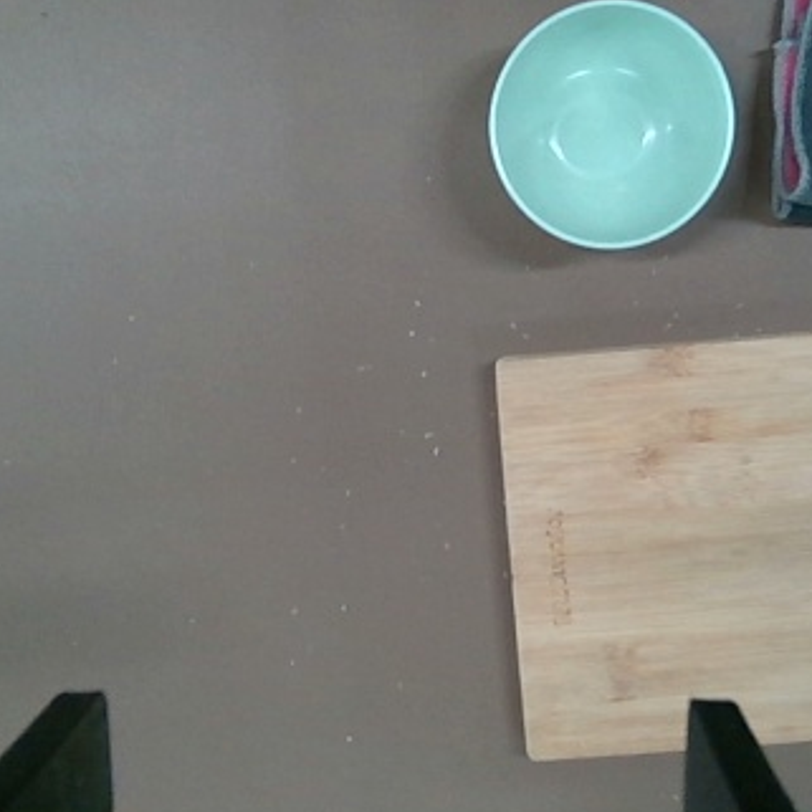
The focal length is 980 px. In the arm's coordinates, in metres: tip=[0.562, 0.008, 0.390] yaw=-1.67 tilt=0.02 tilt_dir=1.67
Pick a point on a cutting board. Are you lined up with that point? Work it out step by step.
Cutting board: pixel (709, 499)
Going straight down, the gripper lands at: (461, 389)
Offset right in the image ≈ 0.137 m
Offset up in the image ≈ -0.061 m
Image right, in the arm's axes = (cos(yaw), sin(yaw)) = (cos(-1.67), sin(-1.67)) = (-0.099, -0.995)
Image up, in the arm's axes = (-sin(yaw), cos(yaw)) = (0.995, -0.099)
Move = offset right * image right + offset up * image up = 0.137 * (-0.099, -0.995) + (-0.061) * (0.995, -0.099) = (-0.074, -0.130) m
New position = tip + move = (0.562, 0.008) + (-0.074, -0.130) = (0.488, -0.122) m
Distance to move = sqrt((-0.074)^2 + (-0.130)^2) = 0.150 m
Lined up (within 0.02 m)? 0.150 >= 0.02, so no
